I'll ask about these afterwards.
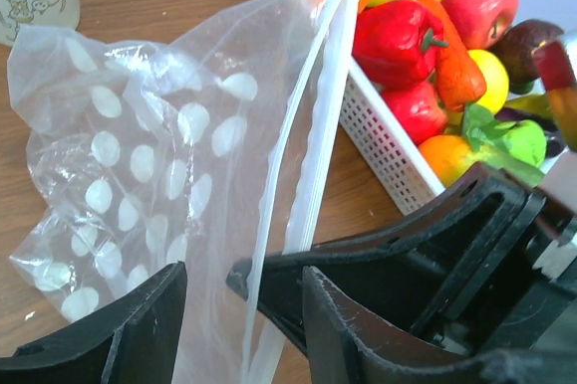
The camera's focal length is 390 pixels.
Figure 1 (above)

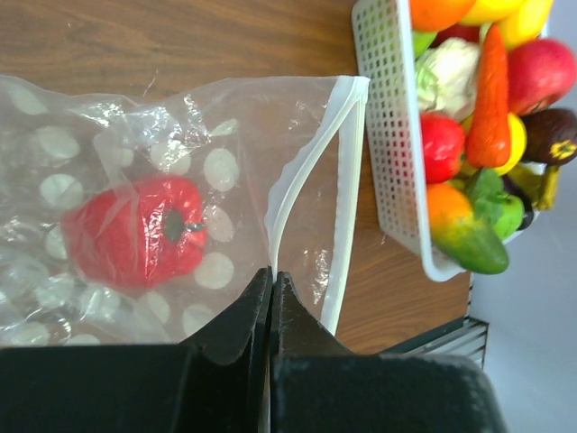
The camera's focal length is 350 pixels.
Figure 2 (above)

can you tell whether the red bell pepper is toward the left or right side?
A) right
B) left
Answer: B
